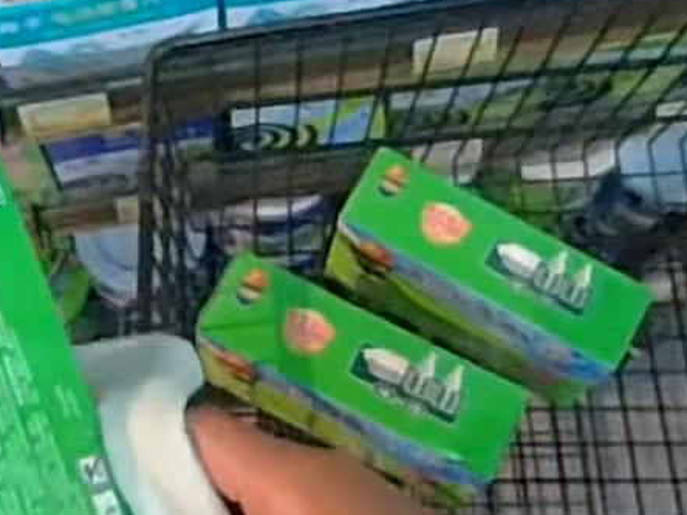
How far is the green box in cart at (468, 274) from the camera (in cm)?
66.5
